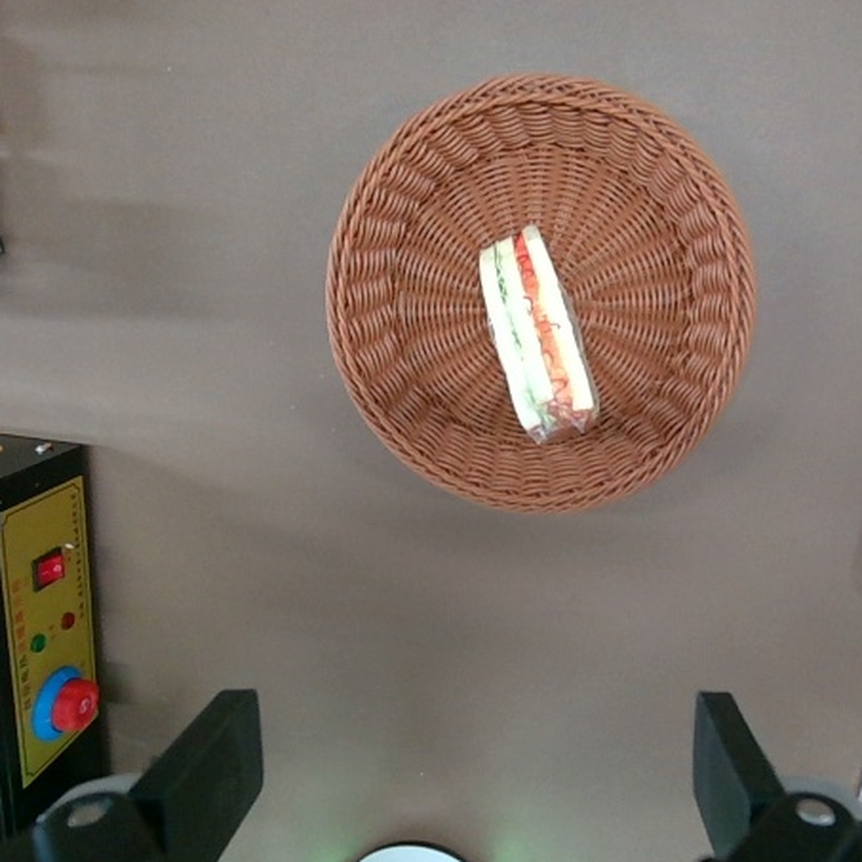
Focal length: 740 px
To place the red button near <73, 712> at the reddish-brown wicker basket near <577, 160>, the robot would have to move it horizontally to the right in the image.
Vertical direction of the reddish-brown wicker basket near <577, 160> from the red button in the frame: up
